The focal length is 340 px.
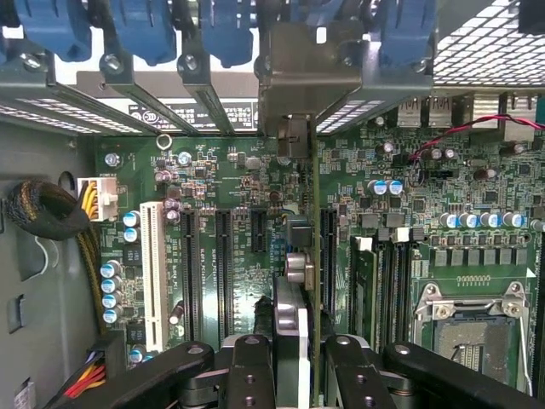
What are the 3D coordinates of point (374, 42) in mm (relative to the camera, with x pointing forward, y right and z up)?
(85, 26, 42)

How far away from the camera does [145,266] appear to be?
188mm

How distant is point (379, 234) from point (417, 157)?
0.153 ft

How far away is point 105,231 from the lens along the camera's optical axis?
7.77 inches

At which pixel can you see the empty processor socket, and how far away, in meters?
(473, 319), 0.211 meters

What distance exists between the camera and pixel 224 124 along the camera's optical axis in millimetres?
165

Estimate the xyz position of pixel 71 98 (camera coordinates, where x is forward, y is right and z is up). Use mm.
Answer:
(103, -62, 34)

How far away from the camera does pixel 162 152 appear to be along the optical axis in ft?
0.638

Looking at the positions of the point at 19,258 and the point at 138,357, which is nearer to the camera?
the point at 19,258

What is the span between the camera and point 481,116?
174mm

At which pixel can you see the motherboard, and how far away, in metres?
[238, 187], 0.199 metres

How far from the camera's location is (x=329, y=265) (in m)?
0.200

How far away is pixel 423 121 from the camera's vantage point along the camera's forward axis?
0.612 feet

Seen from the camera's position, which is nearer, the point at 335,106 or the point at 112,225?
the point at 335,106

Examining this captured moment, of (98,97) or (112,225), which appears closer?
(98,97)

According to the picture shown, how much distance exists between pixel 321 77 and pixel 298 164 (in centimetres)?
10.9

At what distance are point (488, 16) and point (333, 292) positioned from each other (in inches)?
6.02

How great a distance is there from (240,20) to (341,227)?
0.148 meters

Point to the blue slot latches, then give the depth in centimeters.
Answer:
(140, 25), 7.3 centimeters

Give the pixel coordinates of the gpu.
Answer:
(294, 290)

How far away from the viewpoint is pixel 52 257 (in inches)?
6.11
